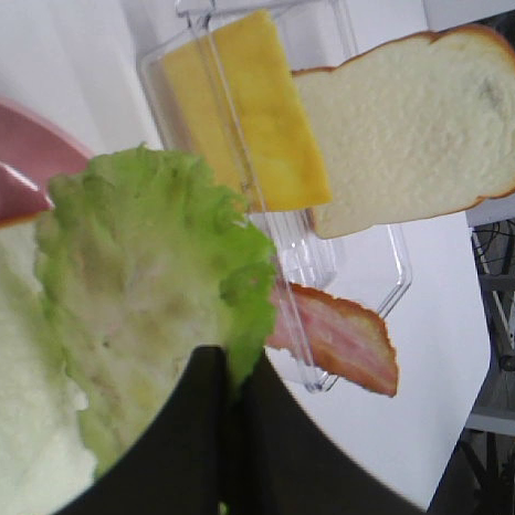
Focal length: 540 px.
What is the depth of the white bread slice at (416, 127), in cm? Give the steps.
Physical size ≈ 9.9 cm
Edge pixels: (398, 40), (434, 214)
Size in pixels = √((434 − 398)² + (214 − 40)²) = 178 px
Distance = focal length × physical size / size in pixels = 540 × 9.9 / 178 = 30.0 cm
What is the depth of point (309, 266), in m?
0.357
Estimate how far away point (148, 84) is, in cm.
26.6
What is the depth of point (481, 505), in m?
2.124
